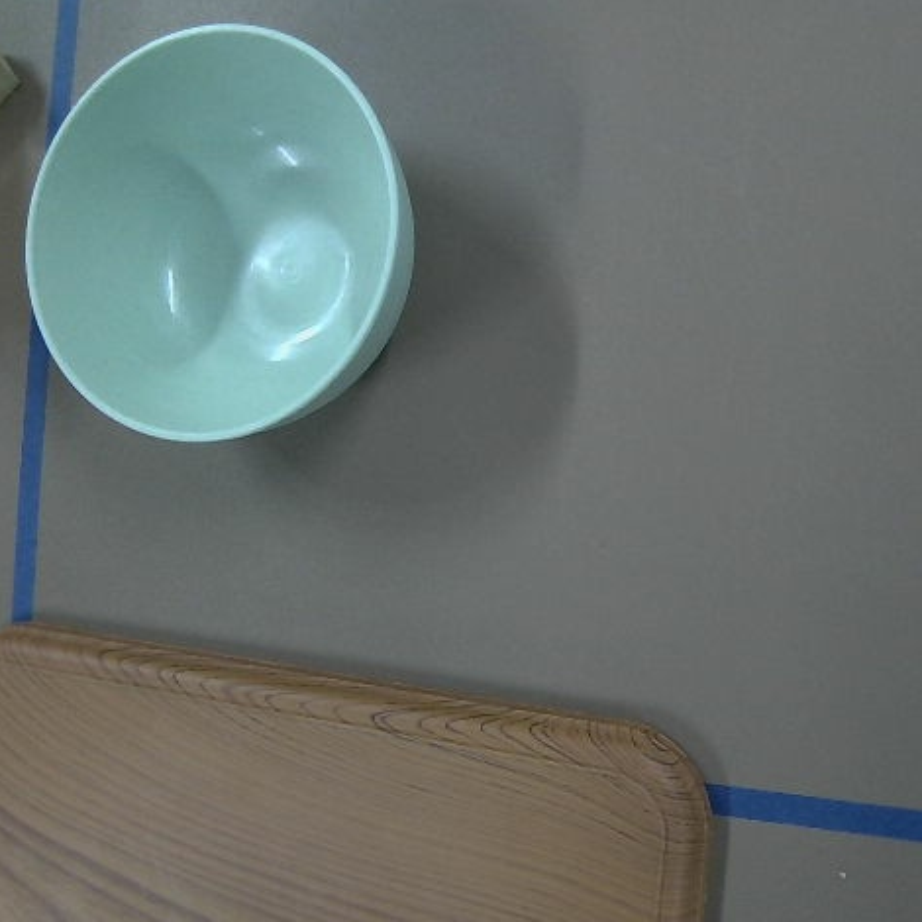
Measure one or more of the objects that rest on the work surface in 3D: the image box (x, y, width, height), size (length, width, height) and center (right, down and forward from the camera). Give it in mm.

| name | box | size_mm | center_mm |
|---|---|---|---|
| light green bowl | [26, 26, 388, 415] | [133, 131, 56] | [-71, -73, 329] |

